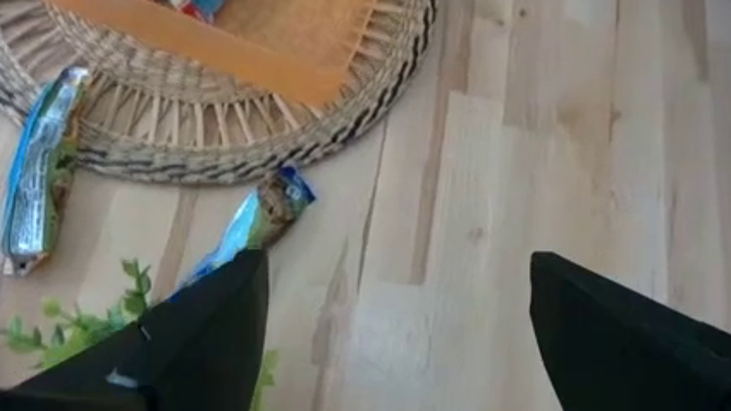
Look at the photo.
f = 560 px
<question>What's the distance from my viewpoint to the spot at pixel (135,110) in m? No need to be exact. Number only.</question>
<answer>0.39</answer>
<question>What is the direct line distance between the spot at pixel (0,243) and the spot at pixel (652,315) in m? No need to be exact. Number only.</question>
<answer>0.39</answer>
<question>Compute the depth difference, the spot at pixel (721,181) minus the spot at pixel (652,315). [m] No need to be exact. Number only.</question>
<answer>0.37</answer>
<question>Is the spot at pixel (0,243) further back in the scene than the spot at pixel (176,355)? (yes/no)</question>
<answer>yes</answer>
